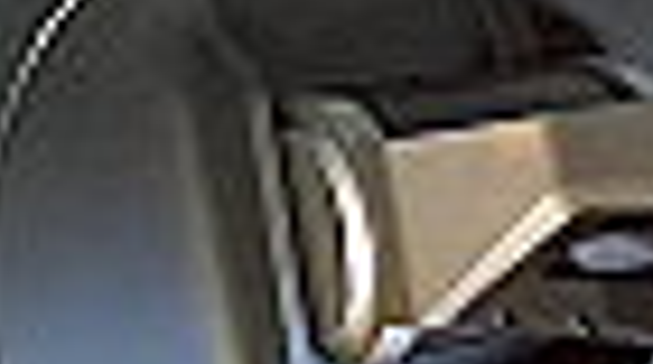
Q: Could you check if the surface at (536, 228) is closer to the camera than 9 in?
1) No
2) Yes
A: 1)
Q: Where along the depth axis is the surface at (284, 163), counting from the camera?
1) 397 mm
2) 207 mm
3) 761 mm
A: 1)
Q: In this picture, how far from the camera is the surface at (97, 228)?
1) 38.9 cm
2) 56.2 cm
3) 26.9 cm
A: 1)
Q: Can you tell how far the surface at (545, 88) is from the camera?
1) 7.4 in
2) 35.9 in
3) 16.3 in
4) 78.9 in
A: 3)
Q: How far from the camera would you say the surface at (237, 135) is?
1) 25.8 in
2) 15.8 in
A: 2)
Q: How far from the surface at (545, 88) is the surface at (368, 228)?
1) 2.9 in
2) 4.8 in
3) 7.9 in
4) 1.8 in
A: 2)
